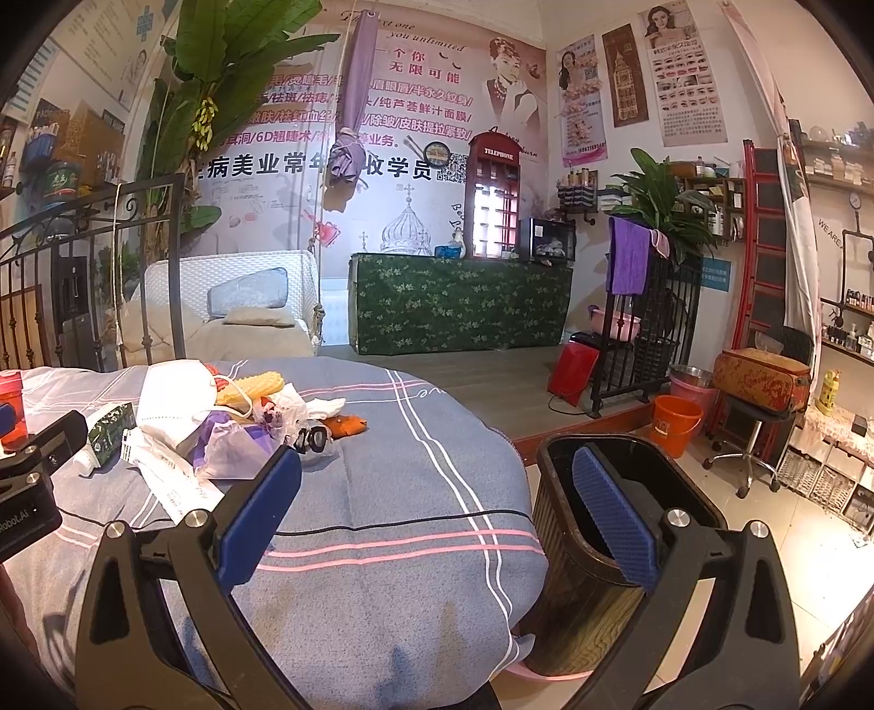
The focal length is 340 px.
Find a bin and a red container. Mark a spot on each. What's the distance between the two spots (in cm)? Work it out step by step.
Bin: at (587, 602), depth ≈ 24.8 cm
Red container: at (574, 366), depth ≈ 171.1 cm
Offset in the image plane ≈ 60.7 cm
Depth offset = 171.1 − 24.8 = 146.3 cm
Straight-line distance = √(offset in the image plane² + depth offset²) = √(60.7² + 146.3²) = 158.4 cm
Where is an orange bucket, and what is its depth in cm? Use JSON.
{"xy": [675, 418], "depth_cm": 131.1}
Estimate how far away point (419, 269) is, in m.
2.37
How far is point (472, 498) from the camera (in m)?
0.28
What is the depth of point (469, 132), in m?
2.60
